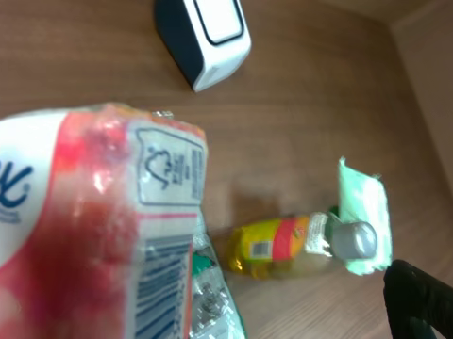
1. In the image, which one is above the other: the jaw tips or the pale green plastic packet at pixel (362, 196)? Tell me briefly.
The pale green plastic packet at pixel (362, 196) appears above the jaw tips in the image.
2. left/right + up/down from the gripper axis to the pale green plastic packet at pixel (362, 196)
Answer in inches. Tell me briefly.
It's 6.0 in to the right and 4.2 in down.
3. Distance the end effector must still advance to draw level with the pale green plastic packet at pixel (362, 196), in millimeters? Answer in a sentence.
Only counting the approach direction, the pale green plastic packet at pixel (362, 196) is forward of the fingertip plane by 227 mm.
